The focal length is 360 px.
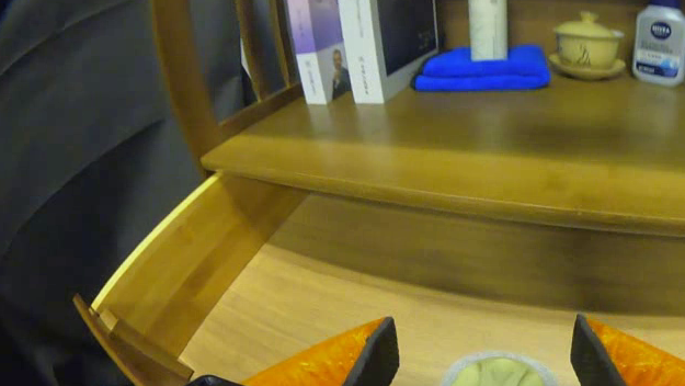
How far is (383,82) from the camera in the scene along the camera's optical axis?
334mm

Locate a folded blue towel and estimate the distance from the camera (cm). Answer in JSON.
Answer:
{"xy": [486, 69], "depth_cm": 31.3}

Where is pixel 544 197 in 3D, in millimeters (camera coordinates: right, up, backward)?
(102, -3, -163)

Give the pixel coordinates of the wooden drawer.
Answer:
(189, 269)

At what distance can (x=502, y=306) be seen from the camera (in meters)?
0.235

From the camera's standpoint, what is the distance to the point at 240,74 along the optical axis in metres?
0.817

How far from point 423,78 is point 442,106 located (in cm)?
6.2

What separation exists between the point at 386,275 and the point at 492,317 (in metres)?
0.102

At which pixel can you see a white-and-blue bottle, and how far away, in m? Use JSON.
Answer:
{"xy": [661, 38], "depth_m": 0.225}

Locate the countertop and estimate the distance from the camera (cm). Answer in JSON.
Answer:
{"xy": [551, 159], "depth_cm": 19.0}

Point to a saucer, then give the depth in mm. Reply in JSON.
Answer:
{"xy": [589, 72], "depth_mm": 283}

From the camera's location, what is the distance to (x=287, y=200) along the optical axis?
1.370ft

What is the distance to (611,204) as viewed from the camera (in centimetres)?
14.2

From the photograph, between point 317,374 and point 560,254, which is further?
point 560,254

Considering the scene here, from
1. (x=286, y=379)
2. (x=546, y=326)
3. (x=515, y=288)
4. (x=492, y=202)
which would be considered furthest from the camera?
(x=515, y=288)

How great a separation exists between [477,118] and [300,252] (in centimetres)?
22.5

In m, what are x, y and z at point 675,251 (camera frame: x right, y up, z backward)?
(0.270, -0.063, -0.200)

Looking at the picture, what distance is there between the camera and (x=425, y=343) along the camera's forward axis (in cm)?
23.2

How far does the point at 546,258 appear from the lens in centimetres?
25.7

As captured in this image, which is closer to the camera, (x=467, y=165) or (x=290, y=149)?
(x=467, y=165)

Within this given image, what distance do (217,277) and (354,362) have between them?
26.4cm

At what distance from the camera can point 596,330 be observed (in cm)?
10.3
